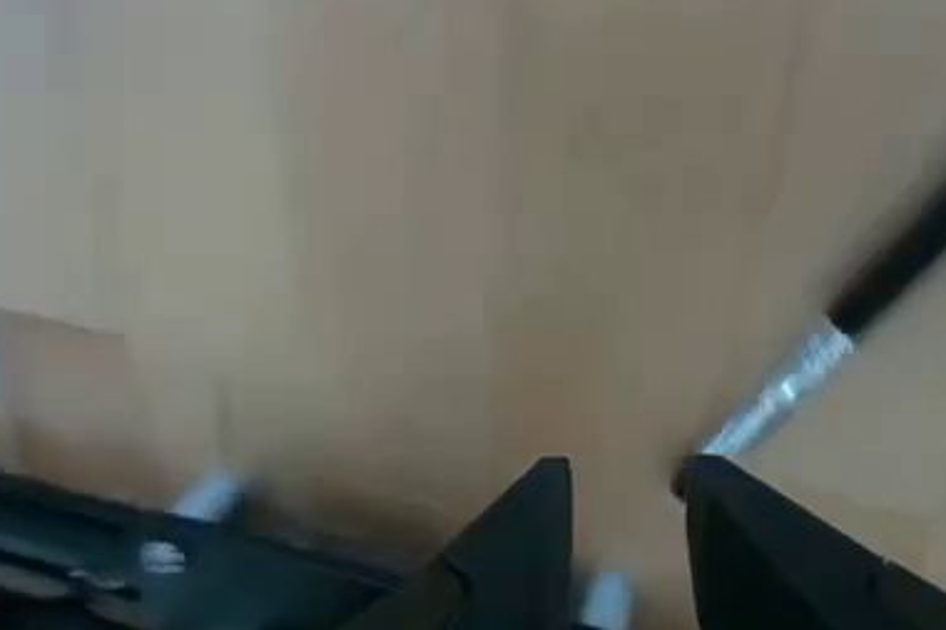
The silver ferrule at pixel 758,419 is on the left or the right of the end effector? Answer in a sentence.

Measured against the claw, the silver ferrule at pixel 758,419 lies right.

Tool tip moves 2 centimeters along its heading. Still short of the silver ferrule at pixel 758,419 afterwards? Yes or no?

Yes.

